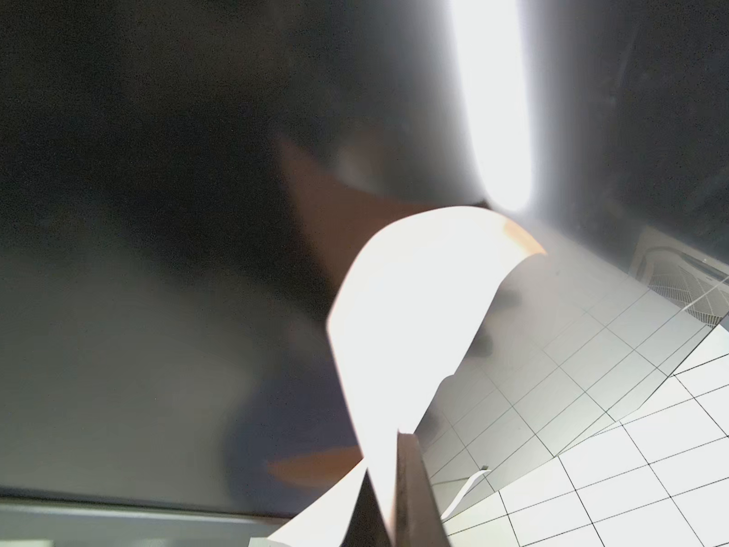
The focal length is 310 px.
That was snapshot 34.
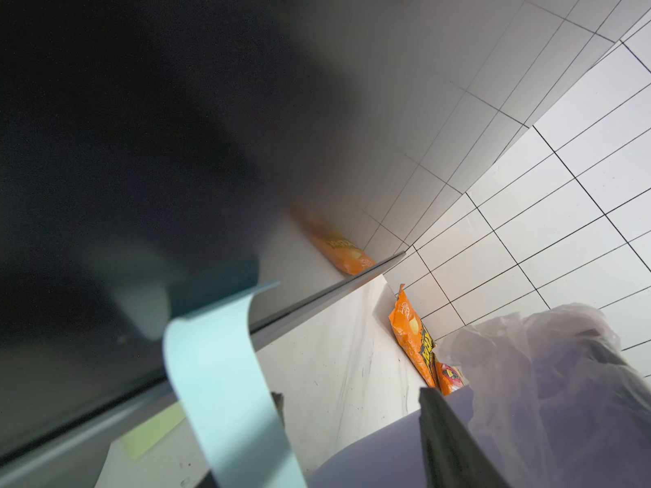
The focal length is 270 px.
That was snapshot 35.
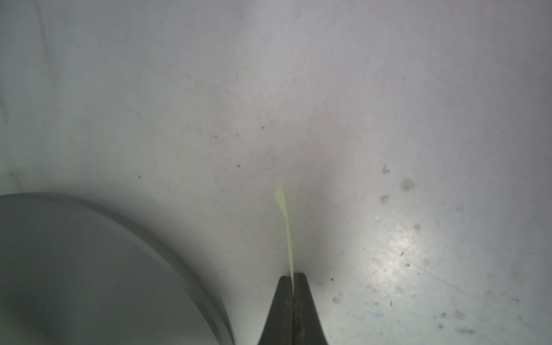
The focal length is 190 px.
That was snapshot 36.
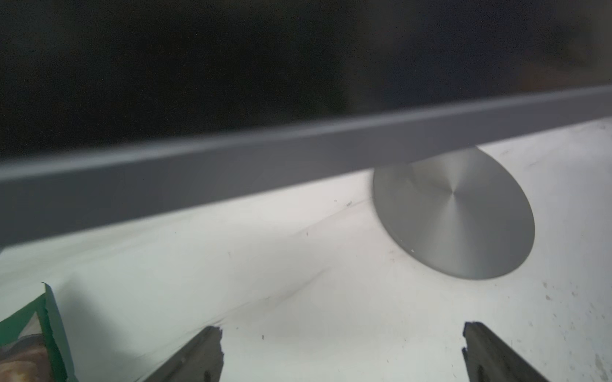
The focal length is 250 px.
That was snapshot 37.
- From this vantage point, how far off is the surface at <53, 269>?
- It's 24.0 cm away.
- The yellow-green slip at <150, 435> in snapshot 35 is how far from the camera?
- 21.2 cm, roughly.
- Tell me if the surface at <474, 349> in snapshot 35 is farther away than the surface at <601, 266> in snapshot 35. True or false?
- False.
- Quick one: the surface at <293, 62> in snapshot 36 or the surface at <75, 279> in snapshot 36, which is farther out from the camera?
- Probably the surface at <75, 279> in snapshot 36.
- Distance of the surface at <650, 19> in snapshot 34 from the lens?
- Close to 6.1 cm.
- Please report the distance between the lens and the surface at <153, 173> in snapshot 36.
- Roughly 9.6 cm from the viewpoint.
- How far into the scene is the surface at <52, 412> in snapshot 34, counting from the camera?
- Estimated at 7.2 cm.
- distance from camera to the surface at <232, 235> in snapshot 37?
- The camera is 25.9 cm from the surface at <232, 235> in snapshot 37.
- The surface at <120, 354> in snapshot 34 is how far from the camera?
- Looks like 6.9 cm.
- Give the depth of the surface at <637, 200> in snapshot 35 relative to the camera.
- Roughly 45.3 cm from the viewpoint.
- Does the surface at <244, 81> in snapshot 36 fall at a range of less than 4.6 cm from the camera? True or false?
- False.
